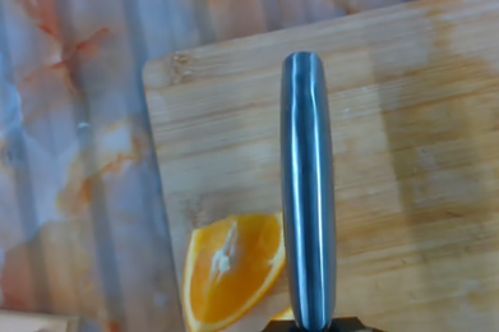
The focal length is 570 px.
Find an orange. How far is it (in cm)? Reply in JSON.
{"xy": [235, 254], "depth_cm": 27.4}
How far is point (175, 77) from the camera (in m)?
0.32
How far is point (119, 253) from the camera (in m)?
0.33
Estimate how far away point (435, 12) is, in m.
0.32
